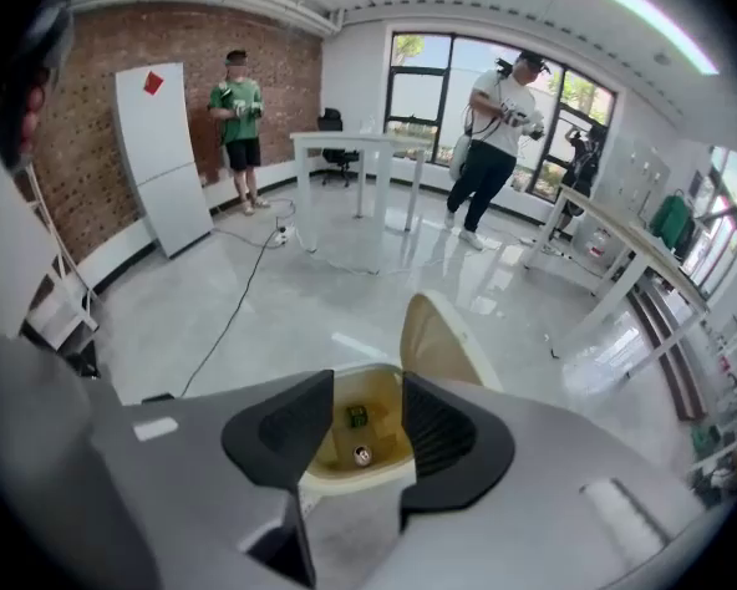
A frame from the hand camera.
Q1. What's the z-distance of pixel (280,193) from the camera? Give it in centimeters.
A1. 217.6 centimeters

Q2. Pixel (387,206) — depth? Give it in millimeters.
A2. 1981 millimeters

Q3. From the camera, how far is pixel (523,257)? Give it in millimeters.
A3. 1456 millimeters

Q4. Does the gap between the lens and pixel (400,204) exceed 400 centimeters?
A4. No

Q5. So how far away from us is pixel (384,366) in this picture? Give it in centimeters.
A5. 36.7 centimeters

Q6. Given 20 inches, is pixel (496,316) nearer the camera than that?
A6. No

